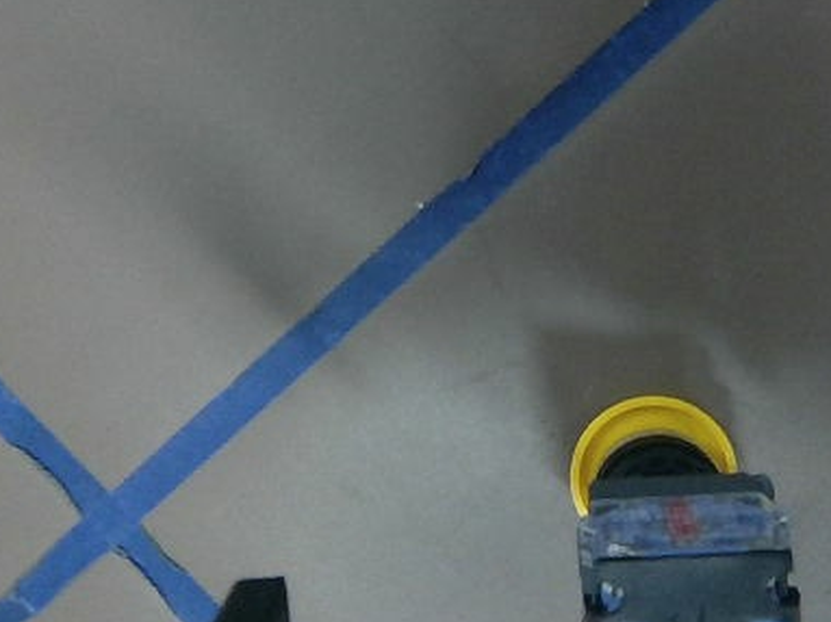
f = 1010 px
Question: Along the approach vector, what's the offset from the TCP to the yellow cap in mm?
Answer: 76

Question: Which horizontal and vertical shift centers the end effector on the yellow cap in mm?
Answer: 15 right / 6 up

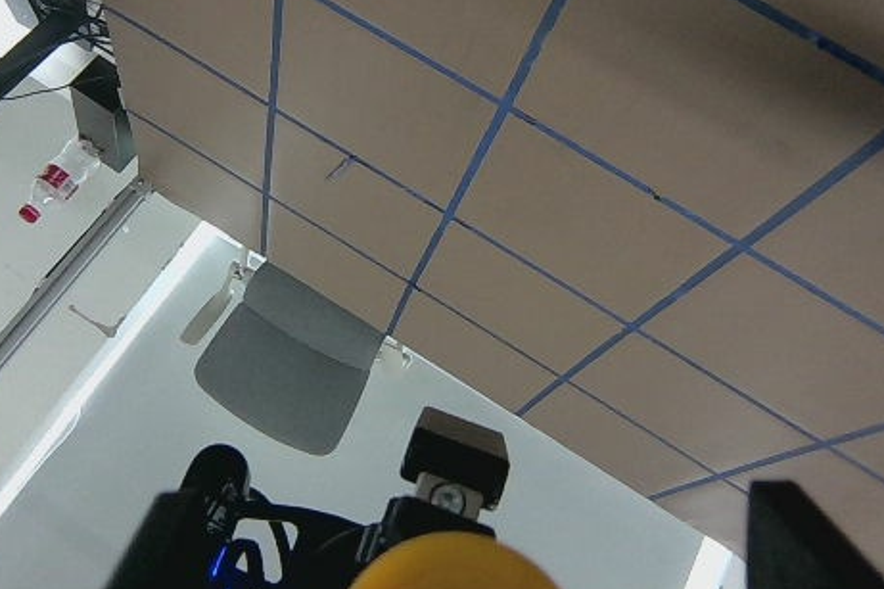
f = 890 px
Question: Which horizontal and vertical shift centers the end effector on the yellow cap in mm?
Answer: 4 left / 16 down

